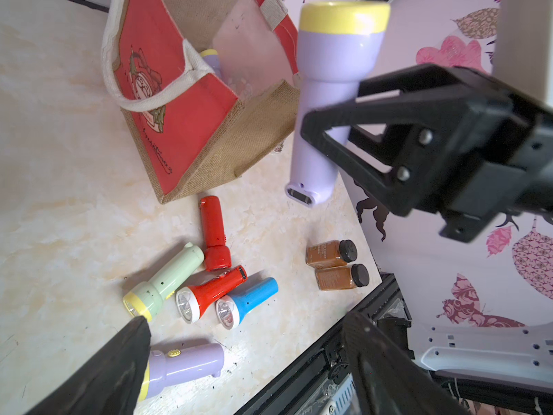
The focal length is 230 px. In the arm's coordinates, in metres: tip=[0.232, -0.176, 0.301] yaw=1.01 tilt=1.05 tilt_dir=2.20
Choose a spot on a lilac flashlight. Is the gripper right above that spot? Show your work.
Lilac flashlight: pixel (330, 72)
Spot straight below the gripper: (127, 327)
Gap right in the picture: about 0.029 m
Gap up in the picture: about 0.120 m
Picture right, in the arm's axes = (cos(yaw), sin(yaw)) = (cos(1.01), sin(1.01)) = (0.532, 0.847)
Picture up, in the arm's axes = (-sin(yaw), cos(yaw)) = (-0.847, 0.532)
Move = gap right * picture right + gap up * picture up = 0.029 * (0.532, 0.847) + 0.120 * (-0.847, 0.532) = (-0.086, 0.088) m
Goal = tip + move = (0.232, -0.176) + (-0.086, 0.088) = (0.146, -0.088) m
Distance to move = sqrt((-0.086)^2 + 0.088^2) = 0.123 m
Lined up (within 0.02 m)? 0.123 >= 0.02, so no
